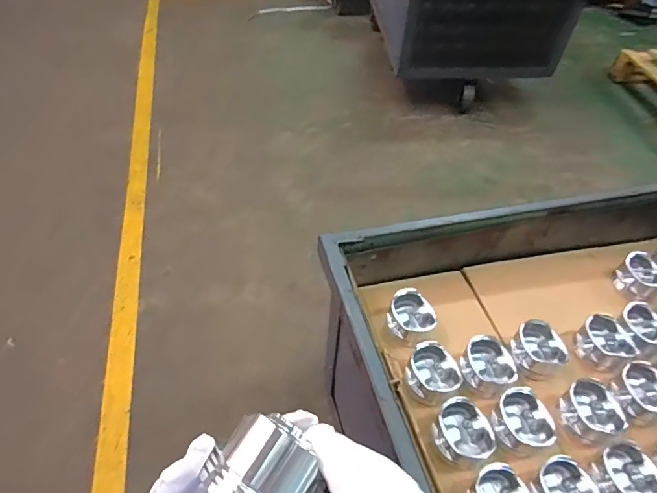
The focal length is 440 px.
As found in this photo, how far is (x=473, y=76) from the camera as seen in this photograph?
6.803 feet

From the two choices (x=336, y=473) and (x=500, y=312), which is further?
(x=500, y=312)

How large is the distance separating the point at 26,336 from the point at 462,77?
6.625 feet

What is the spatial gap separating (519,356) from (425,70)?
169.8 centimetres

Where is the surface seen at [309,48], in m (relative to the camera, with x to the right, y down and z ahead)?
(-0.112, -1.141, 2.513)

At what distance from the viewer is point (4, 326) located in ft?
3.772

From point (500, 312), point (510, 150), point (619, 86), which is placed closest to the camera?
point (500, 312)

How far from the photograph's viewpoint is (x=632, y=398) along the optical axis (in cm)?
62.7

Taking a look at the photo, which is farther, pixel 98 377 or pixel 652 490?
pixel 98 377

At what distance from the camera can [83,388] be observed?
120.0cm

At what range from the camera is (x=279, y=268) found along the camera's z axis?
1.496 meters

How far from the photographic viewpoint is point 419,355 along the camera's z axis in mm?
660

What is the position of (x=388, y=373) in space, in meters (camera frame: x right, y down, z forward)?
(0.073, 0.158, 0.545)

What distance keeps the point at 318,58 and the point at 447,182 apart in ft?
3.946

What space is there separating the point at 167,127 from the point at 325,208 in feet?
3.038

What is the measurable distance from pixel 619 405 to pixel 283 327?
96.3 cm

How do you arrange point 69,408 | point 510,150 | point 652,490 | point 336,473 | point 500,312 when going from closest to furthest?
point 336,473
point 652,490
point 500,312
point 69,408
point 510,150

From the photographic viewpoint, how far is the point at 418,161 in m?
1.874

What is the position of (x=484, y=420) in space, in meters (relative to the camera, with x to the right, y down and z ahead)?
(0.204, 0.228, 0.583)

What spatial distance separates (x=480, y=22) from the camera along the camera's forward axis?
1.896 metres

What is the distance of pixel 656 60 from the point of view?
2.212 metres

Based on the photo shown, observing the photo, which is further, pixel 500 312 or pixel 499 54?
pixel 499 54

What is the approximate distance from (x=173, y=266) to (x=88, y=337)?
0.353 metres
